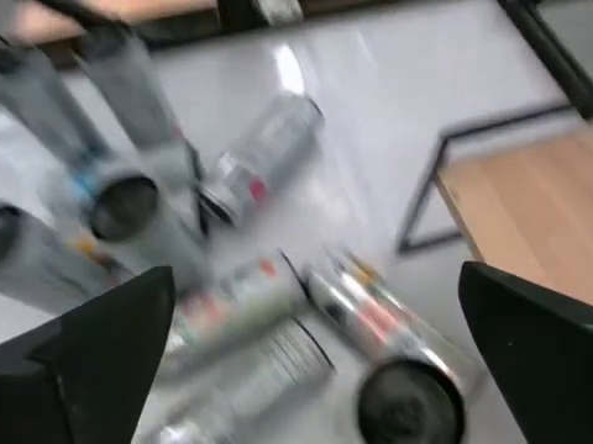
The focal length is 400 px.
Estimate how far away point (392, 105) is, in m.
0.49
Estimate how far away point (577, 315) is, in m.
0.07
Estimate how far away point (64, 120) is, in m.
0.39
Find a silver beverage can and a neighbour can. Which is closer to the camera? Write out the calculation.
Silver beverage can: pixel (227, 312), depth: about 33.0 cm
Neighbour can: pixel (11, 257), depth: about 26.0 cm
Comparison: 26.0 < 33.0
Closer to the camera: neighbour can
